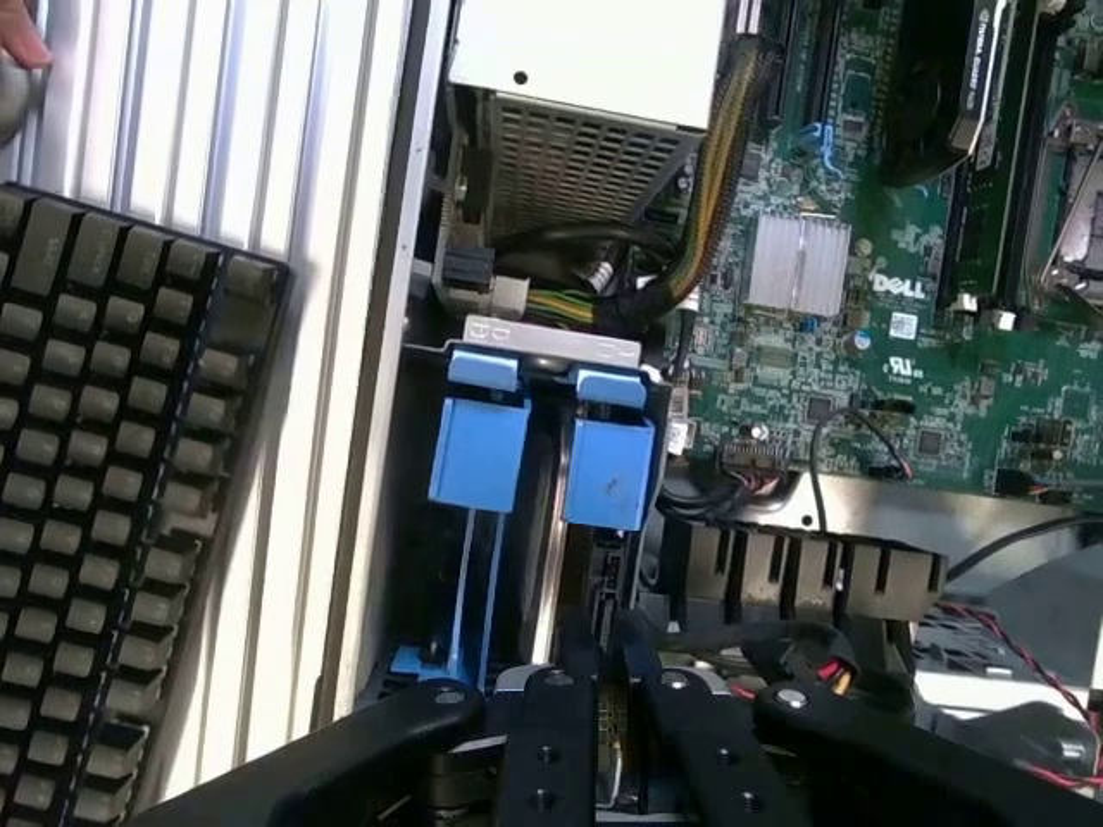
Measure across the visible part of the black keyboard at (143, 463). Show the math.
Physical span ~ 23.4 cm
Edge pixels: (143, 224), (143, 758)
Span in pixels = 758 - 224 = 534 px
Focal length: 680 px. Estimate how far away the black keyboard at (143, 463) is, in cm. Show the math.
Depth = focal length * physical span / span in pixels = 680 * 23.4 / 534 = 29.8 cm
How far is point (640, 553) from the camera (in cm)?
18.4
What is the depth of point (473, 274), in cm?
18.2
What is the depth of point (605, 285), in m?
0.32
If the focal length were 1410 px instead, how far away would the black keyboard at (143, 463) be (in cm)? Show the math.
Depth = focal length * physical span / span in pixels = 1410 * 23.4 / 534 = 61.8 cm
